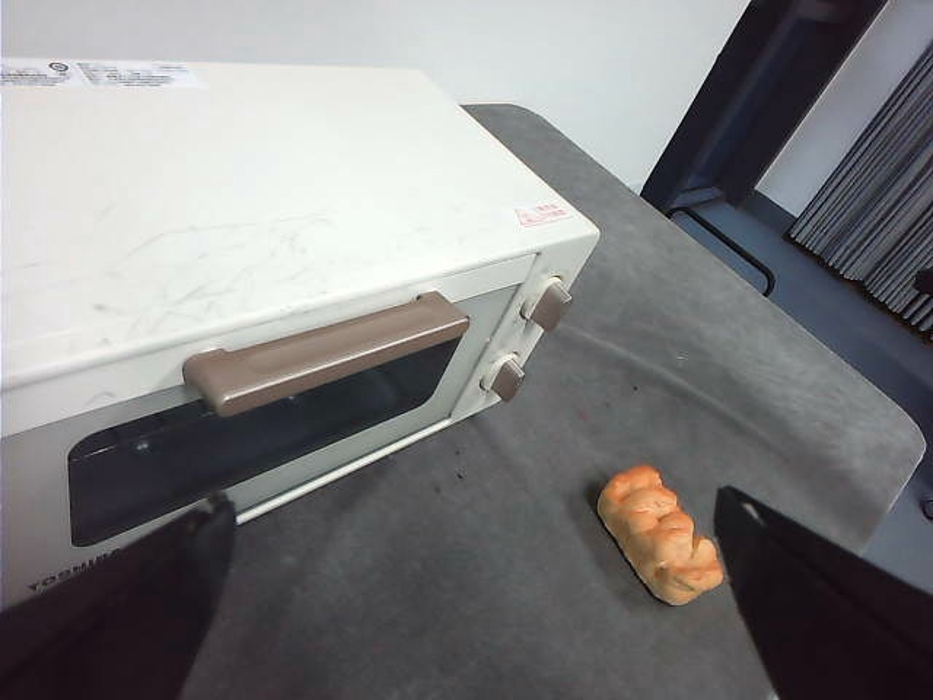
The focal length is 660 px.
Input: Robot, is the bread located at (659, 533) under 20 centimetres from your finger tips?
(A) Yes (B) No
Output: B
